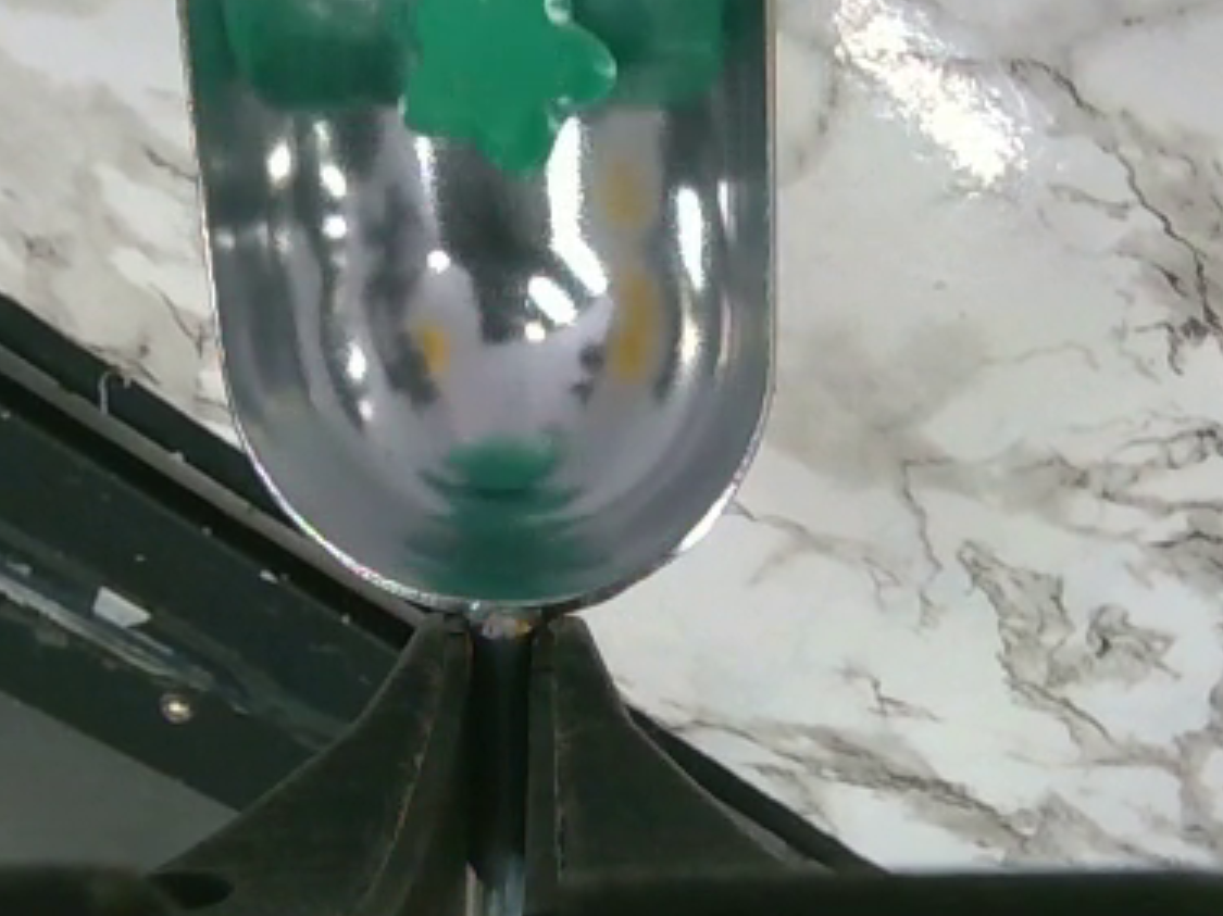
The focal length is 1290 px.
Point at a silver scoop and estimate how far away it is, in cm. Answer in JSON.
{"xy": [500, 363], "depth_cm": 12.5}
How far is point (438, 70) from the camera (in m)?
0.12
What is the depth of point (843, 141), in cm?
23.7
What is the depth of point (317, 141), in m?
0.12
